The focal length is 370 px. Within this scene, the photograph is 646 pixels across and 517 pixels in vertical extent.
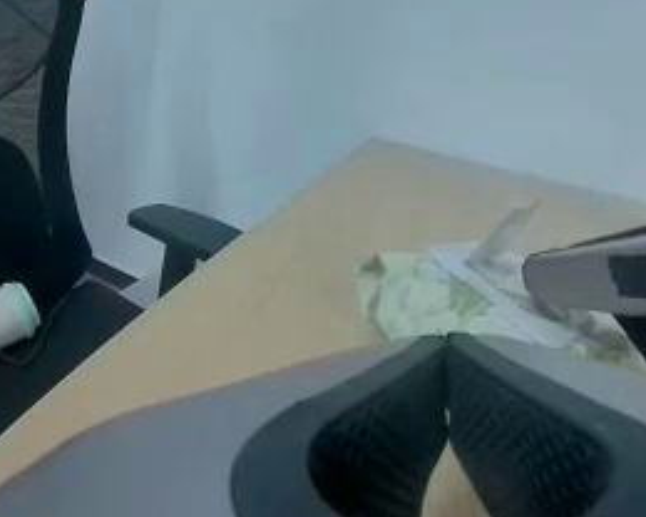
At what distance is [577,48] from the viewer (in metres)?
0.601

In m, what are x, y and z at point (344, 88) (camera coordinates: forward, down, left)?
(0.823, -0.392, -0.034)

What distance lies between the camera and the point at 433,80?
746 millimetres

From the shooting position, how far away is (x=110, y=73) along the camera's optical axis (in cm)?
102.9

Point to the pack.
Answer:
(413, 287)

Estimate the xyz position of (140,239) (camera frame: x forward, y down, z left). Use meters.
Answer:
(1.251, -0.041, 0.592)

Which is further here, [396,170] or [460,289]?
[396,170]

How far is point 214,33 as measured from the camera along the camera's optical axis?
2.859 feet

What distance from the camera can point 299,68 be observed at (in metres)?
0.838

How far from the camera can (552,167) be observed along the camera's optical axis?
2.430ft

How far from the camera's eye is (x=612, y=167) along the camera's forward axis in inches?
27.19

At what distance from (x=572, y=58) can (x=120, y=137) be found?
1.266 m

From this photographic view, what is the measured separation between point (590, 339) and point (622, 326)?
1.8cm

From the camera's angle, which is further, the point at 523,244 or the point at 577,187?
the point at 577,187

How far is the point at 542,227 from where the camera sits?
472mm

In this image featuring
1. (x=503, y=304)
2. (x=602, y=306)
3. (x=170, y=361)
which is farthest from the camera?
(x=170, y=361)

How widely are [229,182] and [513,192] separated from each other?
73.8cm

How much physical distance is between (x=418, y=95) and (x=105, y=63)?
939 mm
